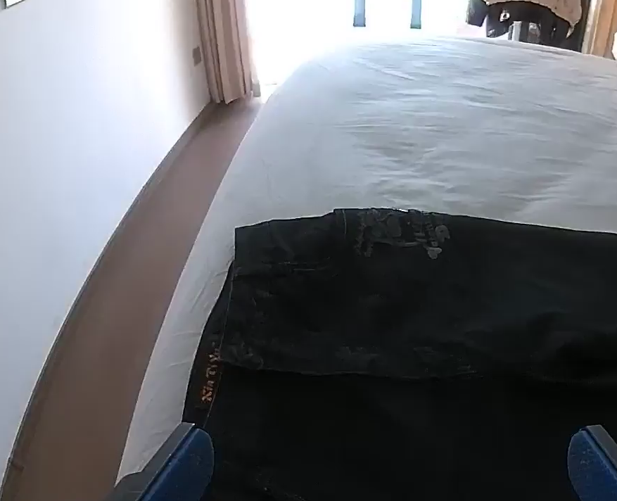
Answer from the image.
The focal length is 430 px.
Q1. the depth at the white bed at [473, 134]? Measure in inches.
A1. 29.4in or so.

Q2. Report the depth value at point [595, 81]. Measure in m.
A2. About 1.072m from the camera.

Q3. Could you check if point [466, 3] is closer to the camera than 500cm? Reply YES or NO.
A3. YES

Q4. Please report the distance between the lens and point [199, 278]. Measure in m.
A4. 0.520m or so.

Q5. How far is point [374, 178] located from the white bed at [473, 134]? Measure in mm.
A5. Estimated: 255mm.

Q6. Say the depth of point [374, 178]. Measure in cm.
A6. 64.0cm.

